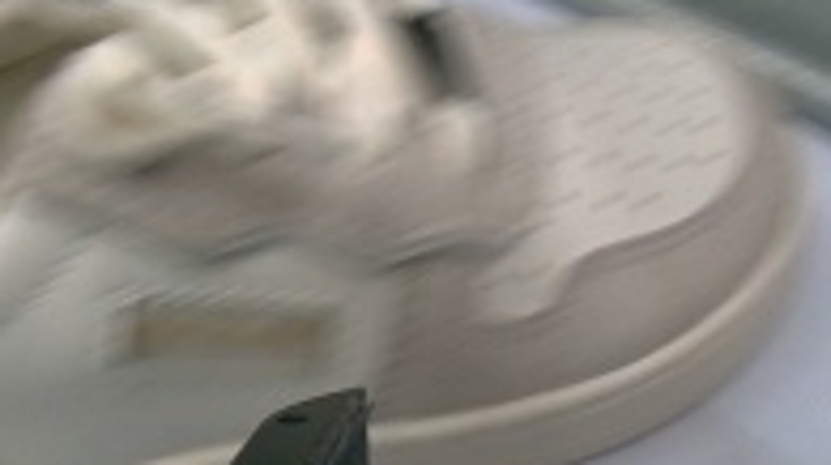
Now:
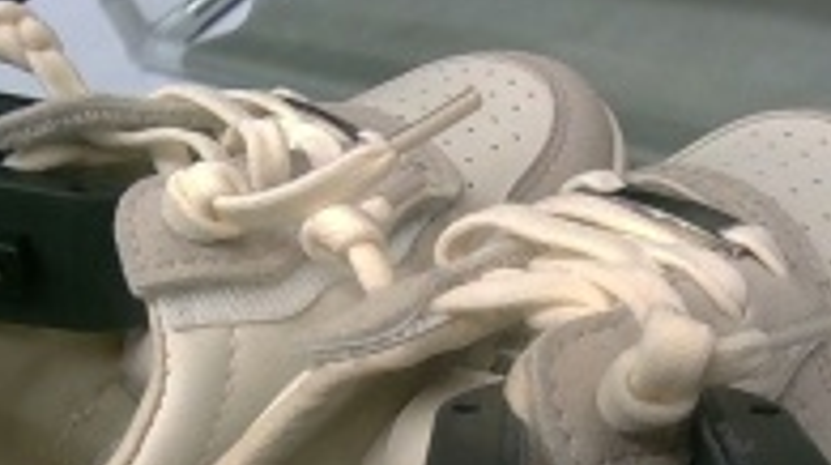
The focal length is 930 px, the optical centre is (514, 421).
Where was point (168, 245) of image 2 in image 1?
out of view
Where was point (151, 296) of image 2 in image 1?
out of view
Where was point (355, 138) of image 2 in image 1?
out of view
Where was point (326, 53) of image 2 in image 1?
out of view
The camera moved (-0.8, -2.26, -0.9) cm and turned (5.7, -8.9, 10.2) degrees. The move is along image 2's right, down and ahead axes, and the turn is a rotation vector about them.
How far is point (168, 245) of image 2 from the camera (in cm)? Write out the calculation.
Match in image 1: out of view, so can't triangulate
Depth ≈ 11.7 cm
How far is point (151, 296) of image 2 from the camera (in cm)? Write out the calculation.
Match in image 1: out of view, so can't triangulate
Depth ≈ 11.1 cm
